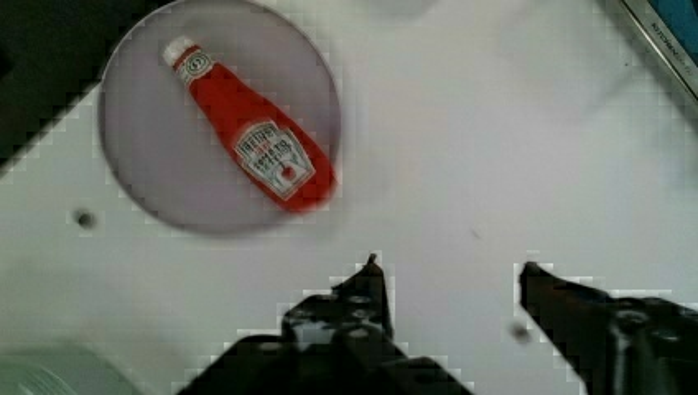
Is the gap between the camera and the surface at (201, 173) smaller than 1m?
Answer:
yes
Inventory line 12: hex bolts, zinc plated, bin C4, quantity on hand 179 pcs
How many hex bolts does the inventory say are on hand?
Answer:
179 pcs
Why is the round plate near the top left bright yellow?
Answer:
It isn't yellow; the plate is a dull greyish purple.
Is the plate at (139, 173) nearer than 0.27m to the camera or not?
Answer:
no
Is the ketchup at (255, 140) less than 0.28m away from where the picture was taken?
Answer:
no
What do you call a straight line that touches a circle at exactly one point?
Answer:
It is called a tangent.
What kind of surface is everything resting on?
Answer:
Things are resting on a smooth, whitish, table-like surface.
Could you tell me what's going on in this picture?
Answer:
A robot gripper's dark fingers reach over a pale surface where a red ketchup bottle lies on a round plate.
